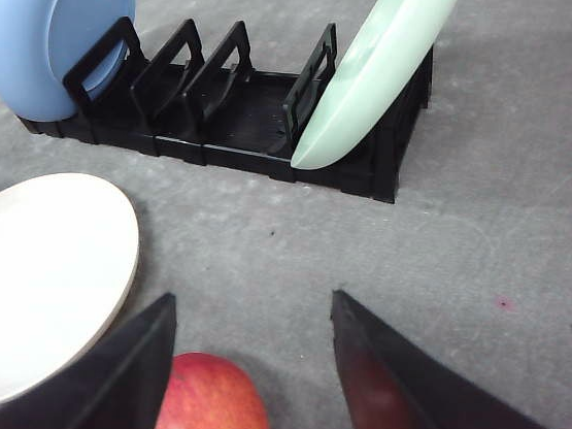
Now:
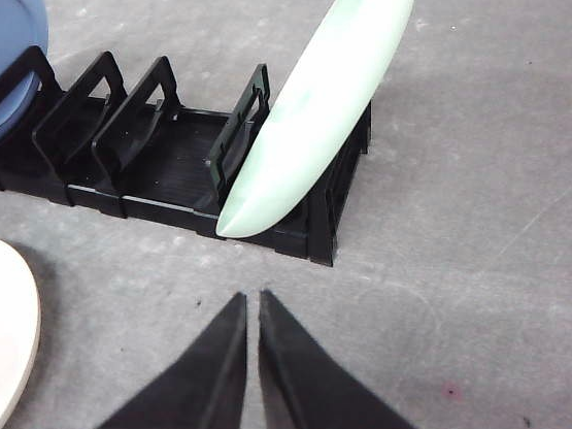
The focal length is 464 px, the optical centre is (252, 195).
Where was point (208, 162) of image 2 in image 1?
[285, 106]
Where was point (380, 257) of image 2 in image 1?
[439, 195]
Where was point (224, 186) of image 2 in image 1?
[297, 129]
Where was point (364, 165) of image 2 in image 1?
[424, 118]
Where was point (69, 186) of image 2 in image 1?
[156, 137]
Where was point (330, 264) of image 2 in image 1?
[392, 201]
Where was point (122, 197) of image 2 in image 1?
[203, 145]
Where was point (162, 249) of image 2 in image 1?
[238, 190]
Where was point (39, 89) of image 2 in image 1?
[126, 57]
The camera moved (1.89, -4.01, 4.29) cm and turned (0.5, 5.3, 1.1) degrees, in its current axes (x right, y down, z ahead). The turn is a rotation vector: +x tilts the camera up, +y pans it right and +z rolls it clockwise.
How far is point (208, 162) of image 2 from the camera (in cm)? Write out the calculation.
In image 1: (285, 106)
Lens distortion: small
With the camera's turn undone = (285, 106) rotated by (-0.5, -5.3, -1.1) degrees = (240, 110)
Shift in y = 110 − 162 = -52 px
Pixels from centre = 110 − 195 = -85 px
Depth = (focal length × move down − pixels from centre × move ahead) ÷ shift = (464 × (-4.01) − (-85) × 4.29) ÷ (-52) = (-1860.64 − (-364.65)) ÷ (-52) = -1495.99 ÷ (-52) = 28.8 cm
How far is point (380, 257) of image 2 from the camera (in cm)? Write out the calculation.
In image 1: (439, 195)
Lens distortion: small
With the camera's turn undone = (439, 195) rotated by (-0.5, -5.3, -1.1) degrees = (391, 196)
Shift in y = 196 − 257 = -61 px
Pixels from centre = 196 − 195 = 1 px
Depth = (focal length × move down − pixels from centre × move ahead) ÷ shift = (464 × (-4.01) − 1 × 4.29) ÷ (-61) = (-1860.64 − 4.29) ÷ (-61) = -1864.93 ÷ (-61) = 30.6 cm
